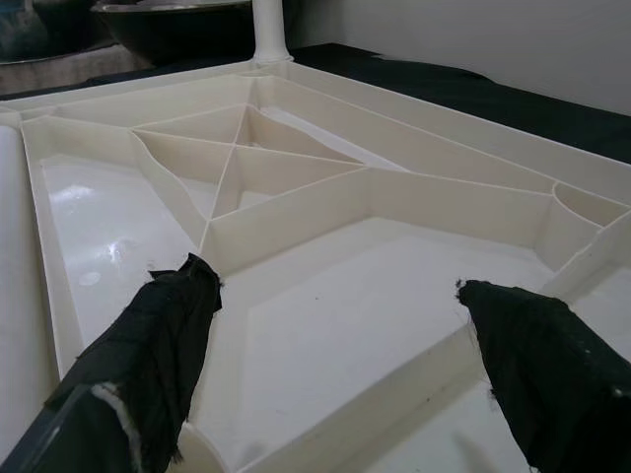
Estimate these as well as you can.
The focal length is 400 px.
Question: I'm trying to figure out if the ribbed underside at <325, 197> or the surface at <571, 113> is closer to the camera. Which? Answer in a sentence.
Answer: When the ribbed underside at <325, 197> and the surface at <571, 113> are compared by distance to the camera, the closer is the ribbed underside at <325, 197>.

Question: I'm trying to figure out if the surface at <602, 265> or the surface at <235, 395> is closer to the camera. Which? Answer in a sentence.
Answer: When the surface at <602, 265> and the surface at <235, 395> are compared by distance to the camera, the closer is the surface at <235, 395>.

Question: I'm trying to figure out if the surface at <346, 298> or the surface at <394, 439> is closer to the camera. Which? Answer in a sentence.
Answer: When the surface at <346, 298> and the surface at <394, 439> are compared by distance to the camera, the closer is the surface at <394, 439>.

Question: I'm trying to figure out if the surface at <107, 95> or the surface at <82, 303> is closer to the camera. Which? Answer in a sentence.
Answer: When the surface at <107, 95> and the surface at <82, 303> are compared by distance to the camera, the closer is the surface at <82, 303>.

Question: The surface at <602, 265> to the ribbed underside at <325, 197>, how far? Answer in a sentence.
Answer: The surface at <602, 265> and the ribbed underside at <325, 197> sit about 14 centimetres from each other.

